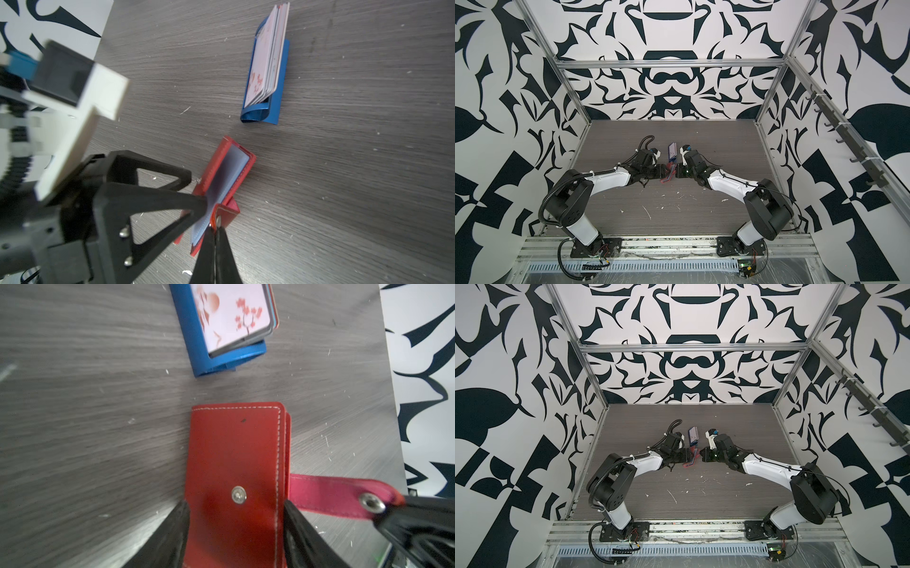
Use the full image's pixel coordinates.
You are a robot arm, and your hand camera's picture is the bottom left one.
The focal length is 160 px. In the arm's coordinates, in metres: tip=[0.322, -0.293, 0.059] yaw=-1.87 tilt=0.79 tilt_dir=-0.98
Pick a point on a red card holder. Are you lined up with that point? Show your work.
Red card holder: at (233, 443)
Going straight down, the gripper lands at: (229, 512)
Error right in the picture ≈ 0.005 m
Error up in the picture ≈ 0.038 m
Picture right, in the arm's axes = (cos(yaw), sin(yaw)) = (cos(-1.87), sin(-1.87)) = (-0.295, -0.956)
Picture up, in the arm's axes = (-sin(yaw), cos(yaw)) = (0.956, -0.295)
Move = error right × picture right + error up × picture up = 0.005 × (-0.295, -0.956) + 0.038 × (0.956, -0.295) = (0.035, -0.016) m
New position = tip + move = (0.322, -0.293) + (0.035, -0.016) = (0.357, -0.309) m
Length of the move = √(0.035² + (-0.016)²) = 0.038 m
Lined up (within 0.02 m)? 0.038 ≥ 0.02, so no
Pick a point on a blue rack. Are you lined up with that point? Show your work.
Blue rack: at (189, 328)
Going straight down, the gripper lands at: (229, 512)
Error right in the picture ≈ -0.018 m
Error up in the picture ≈ 0.121 m
Picture right, in the arm's axes = (cos(yaw), sin(yaw)) = (cos(-1.87), sin(-1.87)) = (-0.295, -0.956)
Picture up, in the arm's axes = (-sin(yaw), cos(yaw)) = (0.956, -0.295)
Move = error right × picture right + error up × picture up = -0.018 × (-0.295, -0.956) + 0.121 × (0.956, -0.295) = (0.121, -0.018) m
New position = tip + move = (0.322, -0.293) + (0.121, -0.018) = (0.443, -0.311) m
Length of the move = √(0.121² + (-0.018)²) = 0.122 m
Lined up (within 0.02 m)? 0.122 ≥ 0.02, so no
